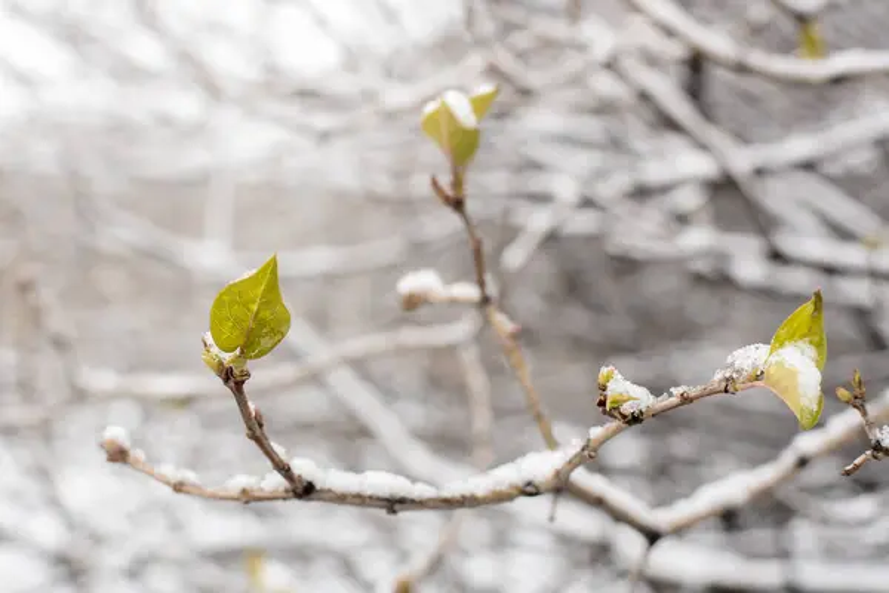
Compared with the green leaf located at (x=251, y=313), the snow-covered twig located at (x=400, y=487) is farther from the lens by 1.6 inches.
The camera sees point (x=246, y=331) at a depth of 9.1 inches.
The young green leaf located at (x=799, y=360) sits 8.7 inches from the camera.
Relative to the camera, point (x=248, y=312) sits at a depth of 9.0 inches.
